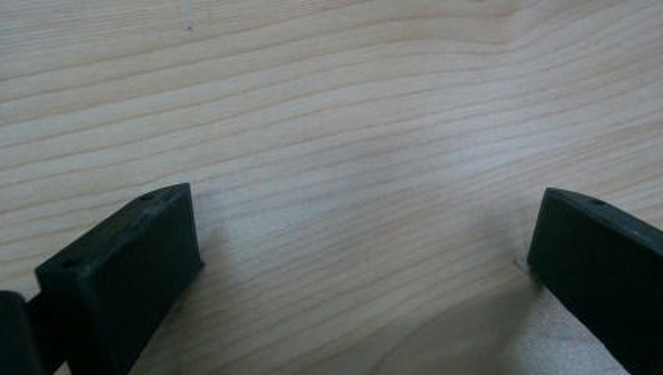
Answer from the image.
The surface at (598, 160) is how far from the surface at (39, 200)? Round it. Between the surface at (39, 200) and the surface at (598, 160), the distance is 18 cm.
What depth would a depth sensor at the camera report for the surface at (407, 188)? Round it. Along the camera's viewing axis, the surface at (407, 188) is 11 cm out.
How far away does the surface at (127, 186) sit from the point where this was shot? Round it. The surface at (127, 186) lies at roughly 11 cm from the camera.
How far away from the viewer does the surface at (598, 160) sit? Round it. The surface at (598, 160) appears at a camera distance of 11 cm.
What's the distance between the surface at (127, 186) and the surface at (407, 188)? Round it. The distance from the surface at (127, 186) to the surface at (407, 188) is 9 cm.
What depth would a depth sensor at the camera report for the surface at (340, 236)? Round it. From where the picture was taken, the surface at (340, 236) is about 10 cm away.
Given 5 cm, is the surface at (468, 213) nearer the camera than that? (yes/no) no
